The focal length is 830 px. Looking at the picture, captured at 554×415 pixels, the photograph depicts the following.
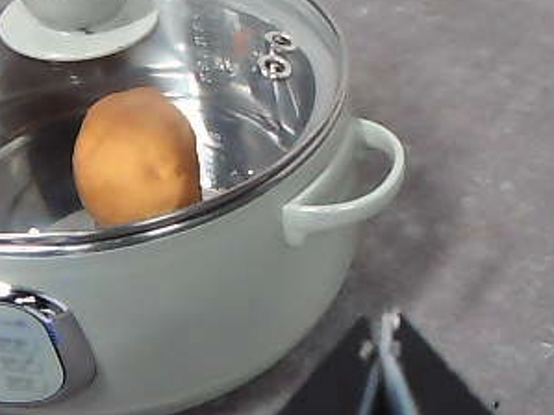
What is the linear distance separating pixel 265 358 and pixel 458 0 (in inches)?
16.70

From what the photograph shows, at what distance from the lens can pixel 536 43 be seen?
2.146ft

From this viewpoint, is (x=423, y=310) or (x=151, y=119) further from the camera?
(x=423, y=310)

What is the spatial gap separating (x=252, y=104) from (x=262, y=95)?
10 millimetres

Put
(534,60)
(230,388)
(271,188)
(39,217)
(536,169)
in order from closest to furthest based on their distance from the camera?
(271,188) < (230,388) < (39,217) < (536,169) < (534,60)

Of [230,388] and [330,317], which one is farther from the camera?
[330,317]

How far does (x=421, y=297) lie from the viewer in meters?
0.474

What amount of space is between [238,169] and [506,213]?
0.171m

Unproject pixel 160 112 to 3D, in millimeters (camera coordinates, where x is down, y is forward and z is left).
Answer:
(-50, 441, 60)

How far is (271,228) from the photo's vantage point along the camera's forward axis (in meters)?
0.361

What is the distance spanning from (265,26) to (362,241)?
0.142 m

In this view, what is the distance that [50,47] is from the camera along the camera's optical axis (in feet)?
1.246

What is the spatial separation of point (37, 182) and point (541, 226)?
0.301m

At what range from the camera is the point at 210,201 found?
1.120ft

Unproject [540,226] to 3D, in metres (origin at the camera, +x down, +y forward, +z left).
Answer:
(0.012, 0.506, -0.163)

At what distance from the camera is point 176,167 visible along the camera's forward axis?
1.396 feet

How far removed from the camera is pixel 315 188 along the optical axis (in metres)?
0.370

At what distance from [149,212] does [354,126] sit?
0.109 metres

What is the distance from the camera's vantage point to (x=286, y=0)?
1.491 ft

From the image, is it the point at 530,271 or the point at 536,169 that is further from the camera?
the point at 536,169

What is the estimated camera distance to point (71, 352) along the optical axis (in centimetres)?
35.9

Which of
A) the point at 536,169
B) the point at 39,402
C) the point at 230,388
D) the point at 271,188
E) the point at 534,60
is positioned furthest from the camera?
the point at 534,60

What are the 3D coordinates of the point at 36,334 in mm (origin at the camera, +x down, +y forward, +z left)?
(50, 352, 95)
